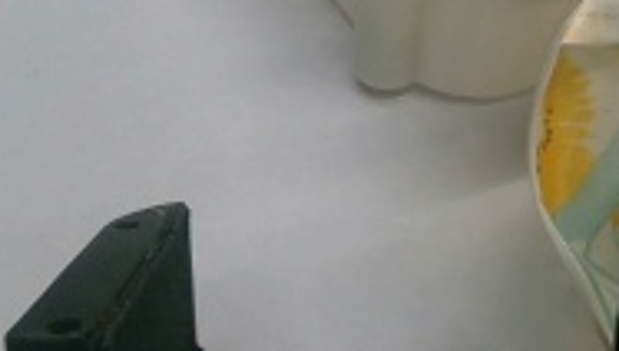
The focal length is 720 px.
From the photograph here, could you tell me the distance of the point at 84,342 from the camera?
66 millimetres

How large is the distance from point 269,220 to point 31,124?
0.194ft

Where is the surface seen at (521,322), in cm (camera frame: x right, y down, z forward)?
(3.9, 2.7, 12.9)

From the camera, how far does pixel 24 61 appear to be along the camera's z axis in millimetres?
174

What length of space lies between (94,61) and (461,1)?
0.09 m

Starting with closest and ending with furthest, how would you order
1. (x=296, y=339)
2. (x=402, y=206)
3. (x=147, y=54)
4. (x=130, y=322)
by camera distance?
(x=130, y=322) → (x=296, y=339) → (x=402, y=206) → (x=147, y=54)

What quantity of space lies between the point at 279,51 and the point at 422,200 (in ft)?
0.19

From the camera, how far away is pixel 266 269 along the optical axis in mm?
135

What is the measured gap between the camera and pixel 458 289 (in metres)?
0.13

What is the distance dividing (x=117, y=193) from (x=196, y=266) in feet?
0.08

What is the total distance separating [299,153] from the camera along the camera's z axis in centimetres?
15.6

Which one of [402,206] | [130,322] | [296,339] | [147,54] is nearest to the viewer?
[130,322]

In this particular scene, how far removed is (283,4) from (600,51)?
0.344 feet

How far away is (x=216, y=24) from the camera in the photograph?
0.19m

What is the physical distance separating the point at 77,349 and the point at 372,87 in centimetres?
11.8

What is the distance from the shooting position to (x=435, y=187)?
0.15 metres

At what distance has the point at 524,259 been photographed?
5.46 inches

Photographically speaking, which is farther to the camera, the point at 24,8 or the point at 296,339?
the point at 24,8

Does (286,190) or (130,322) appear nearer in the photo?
(130,322)

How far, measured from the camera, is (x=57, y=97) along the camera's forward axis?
16.6cm

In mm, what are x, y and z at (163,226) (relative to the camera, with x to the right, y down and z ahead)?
(-18, 7, 91)

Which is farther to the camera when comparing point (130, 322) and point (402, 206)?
point (402, 206)

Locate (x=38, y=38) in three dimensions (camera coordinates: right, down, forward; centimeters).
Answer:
(-6.7, -3.4, 18.1)
